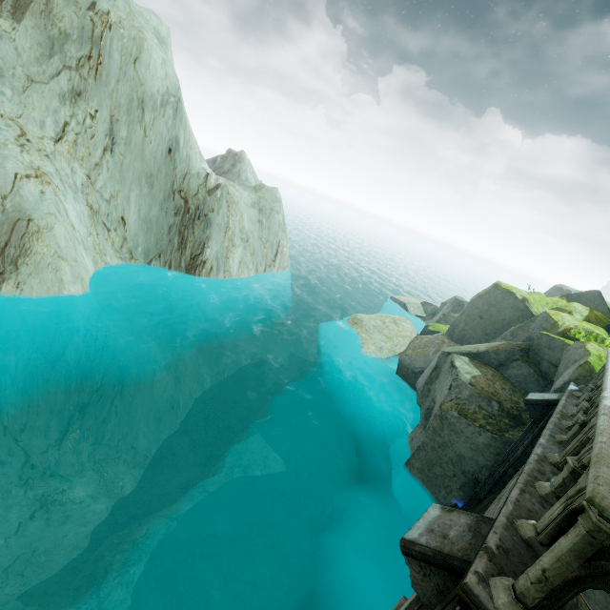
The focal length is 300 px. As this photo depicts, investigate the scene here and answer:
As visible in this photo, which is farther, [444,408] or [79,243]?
[79,243]

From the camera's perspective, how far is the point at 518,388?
36.8 ft

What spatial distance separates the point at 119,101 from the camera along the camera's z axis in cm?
1644

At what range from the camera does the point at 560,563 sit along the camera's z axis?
2.16 meters

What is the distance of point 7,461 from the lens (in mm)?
12516

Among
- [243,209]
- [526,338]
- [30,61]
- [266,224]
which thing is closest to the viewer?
[526,338]

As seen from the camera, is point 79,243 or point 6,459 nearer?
point 6,459

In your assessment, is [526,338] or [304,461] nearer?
[526,338]

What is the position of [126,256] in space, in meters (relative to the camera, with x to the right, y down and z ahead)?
(-10.85, -2.92, 18.52)

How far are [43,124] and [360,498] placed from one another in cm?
2256

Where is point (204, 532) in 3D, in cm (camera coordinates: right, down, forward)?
(-351, 792, 1063)

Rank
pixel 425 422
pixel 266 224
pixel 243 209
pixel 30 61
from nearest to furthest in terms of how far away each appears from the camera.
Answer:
pixel 425 422, pixel 30 61, pixel 243 209, pixel 266 224

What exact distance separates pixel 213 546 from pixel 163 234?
16.7 m

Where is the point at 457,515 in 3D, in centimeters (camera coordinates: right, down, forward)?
(185, 255, 370)

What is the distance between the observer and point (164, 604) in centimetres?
867

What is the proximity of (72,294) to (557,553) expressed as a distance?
17.1 meters

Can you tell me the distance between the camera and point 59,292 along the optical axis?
530 inches

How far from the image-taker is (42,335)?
43.3 feet

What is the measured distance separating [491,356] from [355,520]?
8.43 meters

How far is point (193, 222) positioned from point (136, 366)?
9.57m

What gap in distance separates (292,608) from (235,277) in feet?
59.7

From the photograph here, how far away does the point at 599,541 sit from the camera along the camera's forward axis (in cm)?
201

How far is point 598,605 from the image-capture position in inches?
111
